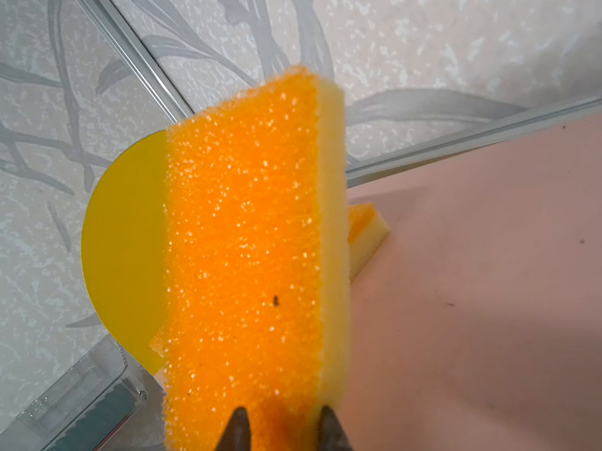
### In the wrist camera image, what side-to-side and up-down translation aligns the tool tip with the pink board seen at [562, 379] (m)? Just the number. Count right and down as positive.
(0.073, -0.016)

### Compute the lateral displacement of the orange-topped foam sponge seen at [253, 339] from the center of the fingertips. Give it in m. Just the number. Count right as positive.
-0.007

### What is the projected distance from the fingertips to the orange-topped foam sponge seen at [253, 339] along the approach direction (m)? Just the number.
0.018

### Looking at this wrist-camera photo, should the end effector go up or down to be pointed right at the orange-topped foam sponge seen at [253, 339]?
up

